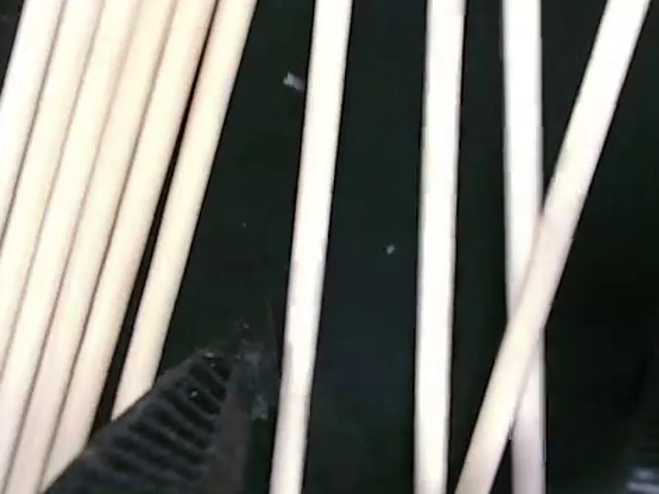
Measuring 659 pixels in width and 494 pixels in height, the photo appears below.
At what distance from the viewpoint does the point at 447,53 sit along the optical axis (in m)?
0.108

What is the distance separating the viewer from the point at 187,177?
0.110 metres

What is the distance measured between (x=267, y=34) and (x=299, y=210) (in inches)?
1.19

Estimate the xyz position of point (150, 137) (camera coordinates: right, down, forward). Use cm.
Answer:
(-3.1, -1.9, 10.8)

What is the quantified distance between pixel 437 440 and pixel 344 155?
5.7cm

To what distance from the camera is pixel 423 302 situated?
117 millimetres

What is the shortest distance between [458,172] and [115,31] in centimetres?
6.3

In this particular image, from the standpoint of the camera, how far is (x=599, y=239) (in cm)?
11.7

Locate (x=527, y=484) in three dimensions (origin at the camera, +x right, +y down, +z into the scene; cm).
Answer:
(3.9, 4.7, 12.5)

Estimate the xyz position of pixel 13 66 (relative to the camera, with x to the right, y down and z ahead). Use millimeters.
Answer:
(-52, -30, 105)

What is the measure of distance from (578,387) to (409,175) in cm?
5.3

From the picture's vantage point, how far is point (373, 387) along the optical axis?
12.0 cm

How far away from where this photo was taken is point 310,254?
115mm

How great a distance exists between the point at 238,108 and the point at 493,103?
0.145 ft

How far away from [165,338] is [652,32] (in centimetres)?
10.1

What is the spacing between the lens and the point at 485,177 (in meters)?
0.113

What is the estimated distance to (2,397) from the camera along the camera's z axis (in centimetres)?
11.5

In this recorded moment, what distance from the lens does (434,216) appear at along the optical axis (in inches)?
4.49
